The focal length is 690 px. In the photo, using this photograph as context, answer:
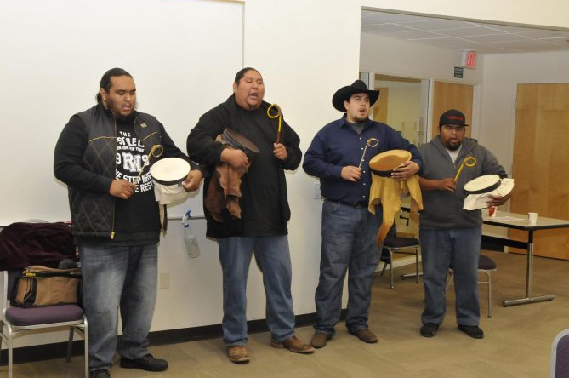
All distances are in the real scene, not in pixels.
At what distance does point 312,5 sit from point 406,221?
3.41m

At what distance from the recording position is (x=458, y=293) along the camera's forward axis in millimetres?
4962

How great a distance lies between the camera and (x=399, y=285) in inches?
258

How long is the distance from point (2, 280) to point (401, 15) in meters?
3.82

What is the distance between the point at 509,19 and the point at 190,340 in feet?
12.3

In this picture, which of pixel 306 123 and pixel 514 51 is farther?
pixel 514 51

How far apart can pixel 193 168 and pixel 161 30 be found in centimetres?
98

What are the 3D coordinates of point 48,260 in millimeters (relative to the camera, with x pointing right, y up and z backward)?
(-1326, -404, -3885)

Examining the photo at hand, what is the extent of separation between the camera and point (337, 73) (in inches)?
198

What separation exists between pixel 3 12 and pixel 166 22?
3.12 feet

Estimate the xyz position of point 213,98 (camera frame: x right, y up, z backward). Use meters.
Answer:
(-0.46, 0.59, -4.52)

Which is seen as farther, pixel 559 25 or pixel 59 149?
pixel 559 25

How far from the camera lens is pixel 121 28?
4.18 meters

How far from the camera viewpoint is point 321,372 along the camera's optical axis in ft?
13.3

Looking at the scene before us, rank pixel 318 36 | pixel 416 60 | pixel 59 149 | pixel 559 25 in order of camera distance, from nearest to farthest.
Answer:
1. pixel 59 149
2. pixel 318 36
3. pixel 559 25
4. pixel 416 60

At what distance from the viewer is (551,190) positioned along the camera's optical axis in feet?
26.8

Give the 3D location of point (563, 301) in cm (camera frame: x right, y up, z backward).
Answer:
(243, -98, -604)

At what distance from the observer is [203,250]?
182 inches

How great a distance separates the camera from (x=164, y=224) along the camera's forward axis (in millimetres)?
3902

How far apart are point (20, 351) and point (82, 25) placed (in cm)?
195

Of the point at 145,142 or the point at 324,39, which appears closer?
the point at 145,142

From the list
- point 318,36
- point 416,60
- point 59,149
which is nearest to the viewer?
point 59,149

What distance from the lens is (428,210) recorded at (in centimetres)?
482
